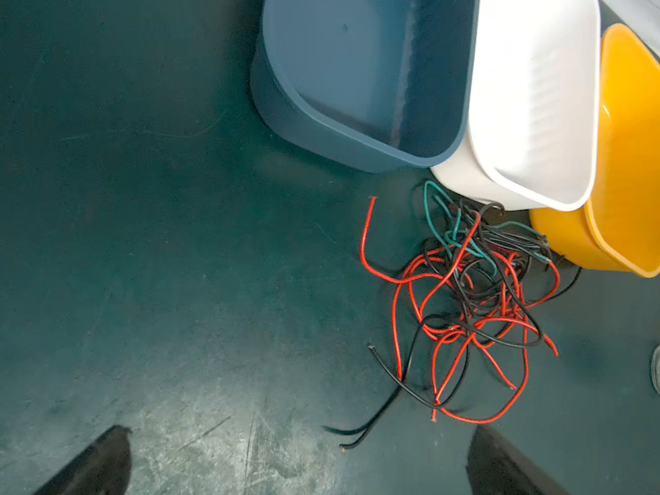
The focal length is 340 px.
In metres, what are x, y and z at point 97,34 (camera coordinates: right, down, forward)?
(-0.147, -0.126, 0.206)

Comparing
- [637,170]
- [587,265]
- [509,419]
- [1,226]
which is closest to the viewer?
[1,226]

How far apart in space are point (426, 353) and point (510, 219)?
6.94 inches

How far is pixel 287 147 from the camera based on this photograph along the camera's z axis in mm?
267

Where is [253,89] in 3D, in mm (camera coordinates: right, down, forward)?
(-55, -103, 240)

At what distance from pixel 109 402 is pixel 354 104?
27.3 centimetres

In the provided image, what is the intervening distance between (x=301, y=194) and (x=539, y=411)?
348 mm

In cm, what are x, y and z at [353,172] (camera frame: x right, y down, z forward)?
(1.8, -6.0, 29.7)

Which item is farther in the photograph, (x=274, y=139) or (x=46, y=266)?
(x=274, y=139)

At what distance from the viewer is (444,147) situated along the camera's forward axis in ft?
0.862

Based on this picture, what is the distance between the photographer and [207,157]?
23.5cm

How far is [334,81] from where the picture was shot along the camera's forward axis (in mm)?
290

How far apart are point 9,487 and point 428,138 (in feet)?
1.126

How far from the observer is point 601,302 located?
47.7 centimetres

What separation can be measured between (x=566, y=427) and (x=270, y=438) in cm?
36.3

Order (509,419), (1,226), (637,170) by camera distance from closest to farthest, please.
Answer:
(1,226), (509,419), (637,170)

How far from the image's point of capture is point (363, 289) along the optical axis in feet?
0.962

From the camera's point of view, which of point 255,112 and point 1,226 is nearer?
point 1,226

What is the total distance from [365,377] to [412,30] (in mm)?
298

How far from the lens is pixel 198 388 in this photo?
22.0 cm

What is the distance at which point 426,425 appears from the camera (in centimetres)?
31.6

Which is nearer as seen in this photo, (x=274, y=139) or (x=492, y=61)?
(x=274, y=139)

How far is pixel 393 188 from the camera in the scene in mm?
318
